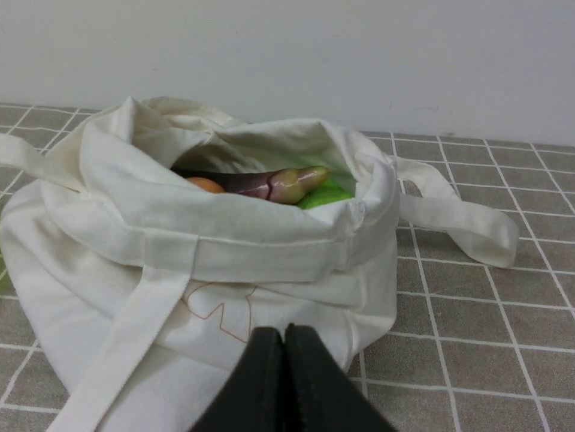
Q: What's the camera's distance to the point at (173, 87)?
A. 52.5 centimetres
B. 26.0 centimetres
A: A
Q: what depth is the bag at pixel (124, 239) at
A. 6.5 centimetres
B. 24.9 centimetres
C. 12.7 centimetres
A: B
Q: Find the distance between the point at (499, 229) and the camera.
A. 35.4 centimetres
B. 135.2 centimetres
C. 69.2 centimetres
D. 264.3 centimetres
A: A
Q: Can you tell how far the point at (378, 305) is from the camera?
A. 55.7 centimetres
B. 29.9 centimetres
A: B
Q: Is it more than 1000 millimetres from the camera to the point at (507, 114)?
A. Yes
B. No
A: B
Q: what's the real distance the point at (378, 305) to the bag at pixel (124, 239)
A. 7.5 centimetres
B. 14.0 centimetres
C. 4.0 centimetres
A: B
